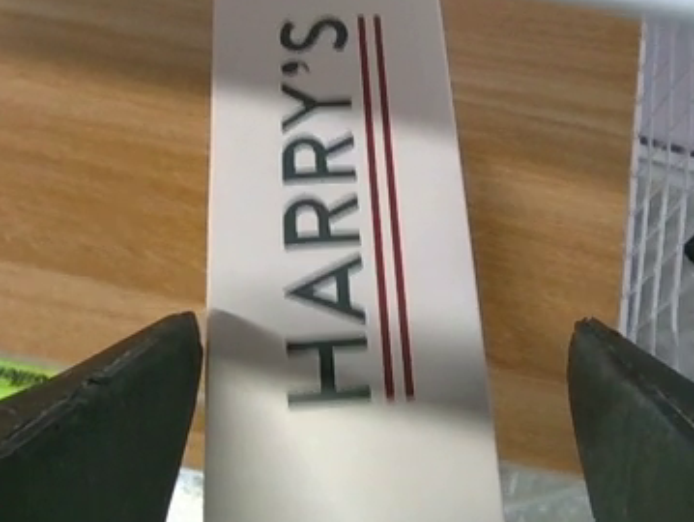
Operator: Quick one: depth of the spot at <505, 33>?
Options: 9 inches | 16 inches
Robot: 9 inches
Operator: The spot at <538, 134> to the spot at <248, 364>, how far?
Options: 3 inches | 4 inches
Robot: 4 inches
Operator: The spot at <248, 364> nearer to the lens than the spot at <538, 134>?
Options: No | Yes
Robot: Yes
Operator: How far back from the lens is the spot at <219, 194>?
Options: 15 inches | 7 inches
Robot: 7 inches
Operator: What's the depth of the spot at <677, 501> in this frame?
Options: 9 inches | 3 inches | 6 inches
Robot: 3 inches
